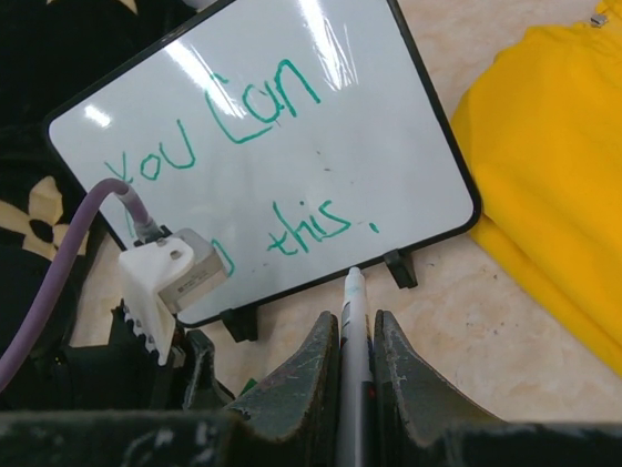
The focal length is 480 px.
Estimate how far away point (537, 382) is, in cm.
31.6
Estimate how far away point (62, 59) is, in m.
0.596
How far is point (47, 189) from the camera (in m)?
0.563
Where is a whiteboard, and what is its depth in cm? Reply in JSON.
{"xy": [267, 123], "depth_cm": 34.3}
